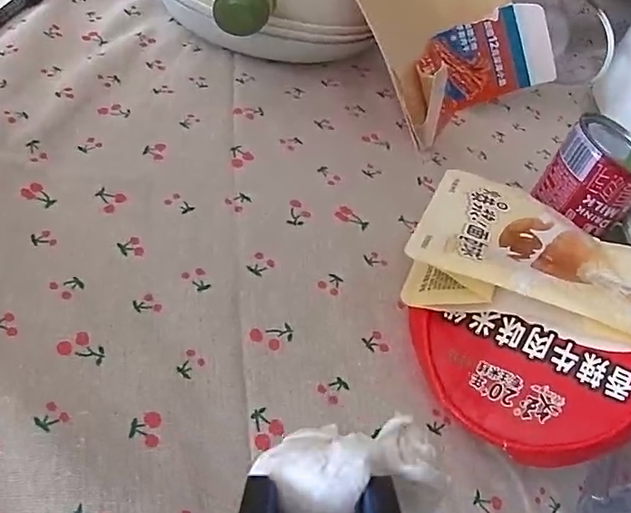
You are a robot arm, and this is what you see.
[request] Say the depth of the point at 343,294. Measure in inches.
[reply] 9.9 inches
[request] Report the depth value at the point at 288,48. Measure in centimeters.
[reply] 33.8 centimeters
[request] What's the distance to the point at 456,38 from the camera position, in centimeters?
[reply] 36.8 centimeters
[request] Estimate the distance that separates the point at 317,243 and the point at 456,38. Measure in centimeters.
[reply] 20.6 centimeters
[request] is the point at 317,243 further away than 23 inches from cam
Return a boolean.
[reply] False
